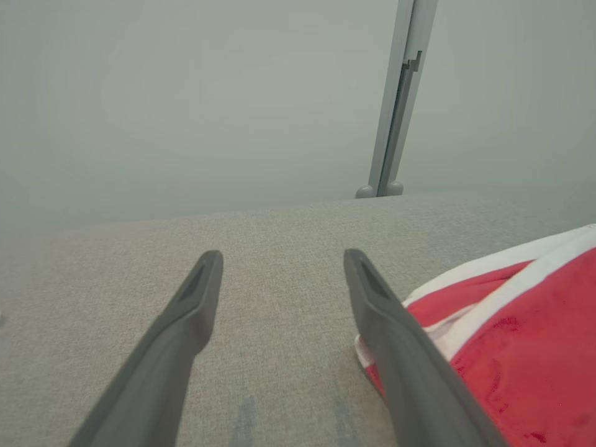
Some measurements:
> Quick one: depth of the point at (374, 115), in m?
Around 0.612 meters
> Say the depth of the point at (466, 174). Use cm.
Around 74.3 centimeters
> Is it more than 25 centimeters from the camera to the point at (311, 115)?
Yes
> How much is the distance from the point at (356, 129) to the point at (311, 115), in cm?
Around 9.8 centimeters
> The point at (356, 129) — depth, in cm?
Around 61.9 centimeters
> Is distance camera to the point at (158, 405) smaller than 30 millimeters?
No
